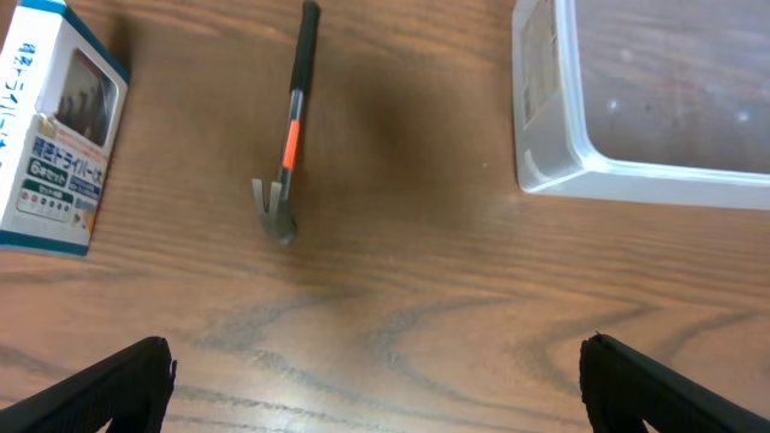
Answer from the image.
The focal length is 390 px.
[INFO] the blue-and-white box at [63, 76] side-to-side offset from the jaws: left: 7 inches
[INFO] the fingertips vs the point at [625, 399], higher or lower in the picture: higher
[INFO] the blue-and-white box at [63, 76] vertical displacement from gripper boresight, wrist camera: up: 2 inches
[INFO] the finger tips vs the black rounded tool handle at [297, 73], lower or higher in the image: lower
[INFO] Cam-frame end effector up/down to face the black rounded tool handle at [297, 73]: up
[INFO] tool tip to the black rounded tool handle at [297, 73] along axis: 9 inches
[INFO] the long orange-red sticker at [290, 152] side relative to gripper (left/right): left
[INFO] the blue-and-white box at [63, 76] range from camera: 8 inches
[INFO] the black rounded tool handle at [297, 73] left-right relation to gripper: left
